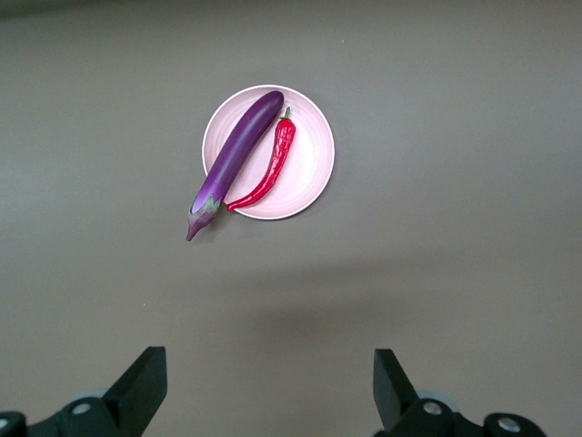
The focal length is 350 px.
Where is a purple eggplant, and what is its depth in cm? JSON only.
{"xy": [261, 114], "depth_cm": 50.0}
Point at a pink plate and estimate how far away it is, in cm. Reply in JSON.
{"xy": [306, 173], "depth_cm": 53.8}
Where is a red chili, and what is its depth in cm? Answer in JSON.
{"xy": [285, 127], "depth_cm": 51.4}
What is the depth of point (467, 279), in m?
0.541
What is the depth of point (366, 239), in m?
0.546
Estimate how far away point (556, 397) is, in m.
0.546
